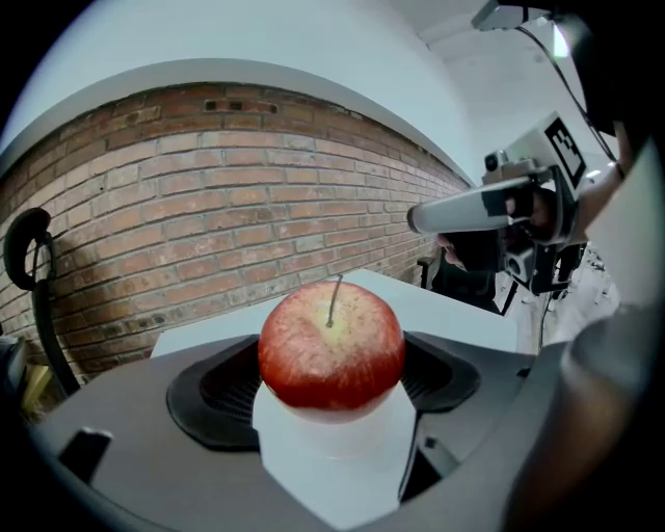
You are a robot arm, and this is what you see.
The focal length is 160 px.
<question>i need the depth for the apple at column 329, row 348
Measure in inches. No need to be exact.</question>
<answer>2</answer>
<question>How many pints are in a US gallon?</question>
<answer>8 pints</answer>
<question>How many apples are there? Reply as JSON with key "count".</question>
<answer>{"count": 1}</answer>
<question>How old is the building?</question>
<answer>Can't tell from a photo.</answer>
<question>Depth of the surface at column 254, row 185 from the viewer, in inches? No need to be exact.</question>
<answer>16</answer>
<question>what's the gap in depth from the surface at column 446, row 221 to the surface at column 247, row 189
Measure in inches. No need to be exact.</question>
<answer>11</answer>
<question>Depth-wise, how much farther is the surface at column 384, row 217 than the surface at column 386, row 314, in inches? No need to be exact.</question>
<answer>26</answer>
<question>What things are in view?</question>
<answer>Fruit, brick wall, white table, gripper, handheld device, black chair</answer>
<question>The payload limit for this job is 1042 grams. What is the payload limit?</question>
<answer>The payload limit is 1042 grams.</answer>
